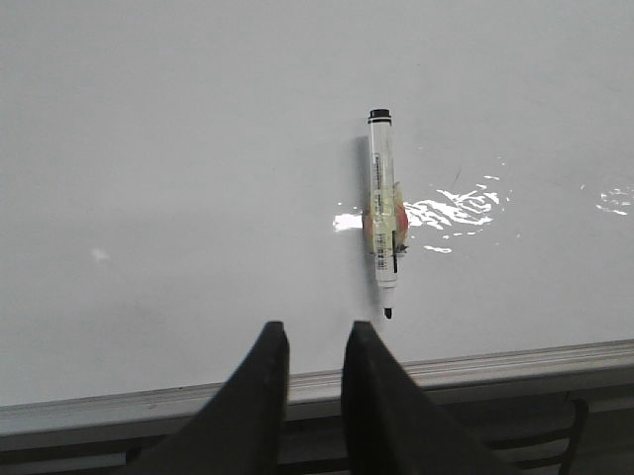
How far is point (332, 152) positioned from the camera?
33.9 centimetres

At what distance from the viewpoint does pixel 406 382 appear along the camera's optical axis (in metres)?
0.087

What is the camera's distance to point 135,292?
1.080 feet

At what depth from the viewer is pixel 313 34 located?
340mm

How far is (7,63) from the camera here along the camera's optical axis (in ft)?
1.085

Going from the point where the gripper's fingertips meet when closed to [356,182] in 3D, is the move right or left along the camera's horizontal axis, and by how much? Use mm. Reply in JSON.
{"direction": "right", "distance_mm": 27}

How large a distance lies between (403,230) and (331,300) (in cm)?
6.9

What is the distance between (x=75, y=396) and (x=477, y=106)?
335mm

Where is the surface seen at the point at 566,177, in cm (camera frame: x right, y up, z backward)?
(17.4, 2.8, -34.5)

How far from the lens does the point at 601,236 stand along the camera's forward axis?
1.131 ft

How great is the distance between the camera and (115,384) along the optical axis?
1.072 ft

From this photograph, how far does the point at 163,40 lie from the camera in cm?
33.6

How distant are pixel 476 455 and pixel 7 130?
1.180 feet

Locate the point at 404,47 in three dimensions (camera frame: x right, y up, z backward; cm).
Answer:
(6.1, 11.9, -34.3)

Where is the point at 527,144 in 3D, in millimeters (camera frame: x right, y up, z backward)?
(147, 51, -344)

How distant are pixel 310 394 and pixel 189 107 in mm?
212

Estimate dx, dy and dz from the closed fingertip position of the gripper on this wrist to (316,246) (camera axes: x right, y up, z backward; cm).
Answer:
(0.0, 1.3, -22.0)

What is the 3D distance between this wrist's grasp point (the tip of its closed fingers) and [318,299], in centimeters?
22.0

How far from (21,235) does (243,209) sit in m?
0.146

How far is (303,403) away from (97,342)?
0.143 meters

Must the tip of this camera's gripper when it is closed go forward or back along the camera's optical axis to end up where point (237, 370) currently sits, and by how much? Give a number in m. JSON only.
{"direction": "back", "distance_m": 0.030}

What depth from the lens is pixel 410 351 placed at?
338mm
